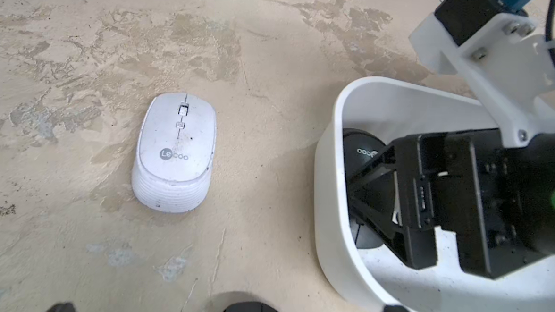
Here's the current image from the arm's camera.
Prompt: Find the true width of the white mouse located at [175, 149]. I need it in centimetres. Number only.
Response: 5.4

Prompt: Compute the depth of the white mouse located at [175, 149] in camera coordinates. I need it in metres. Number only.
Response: 0.225

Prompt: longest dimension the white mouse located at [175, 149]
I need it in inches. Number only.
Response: 3.6

